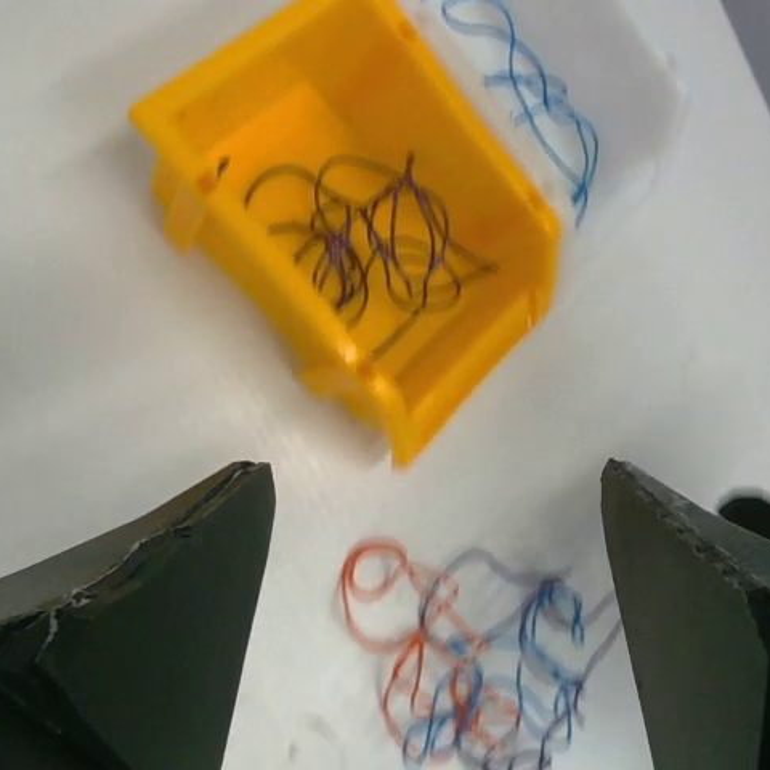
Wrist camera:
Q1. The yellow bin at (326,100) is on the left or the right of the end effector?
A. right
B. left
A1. B. left

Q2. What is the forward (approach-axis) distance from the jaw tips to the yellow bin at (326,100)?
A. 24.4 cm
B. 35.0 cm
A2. A. 24.4 cm

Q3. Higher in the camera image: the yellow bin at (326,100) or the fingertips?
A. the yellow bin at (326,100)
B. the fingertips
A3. A. the yellow bin at (326,100)

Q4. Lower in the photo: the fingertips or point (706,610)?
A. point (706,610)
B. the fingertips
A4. A. point (706,610)

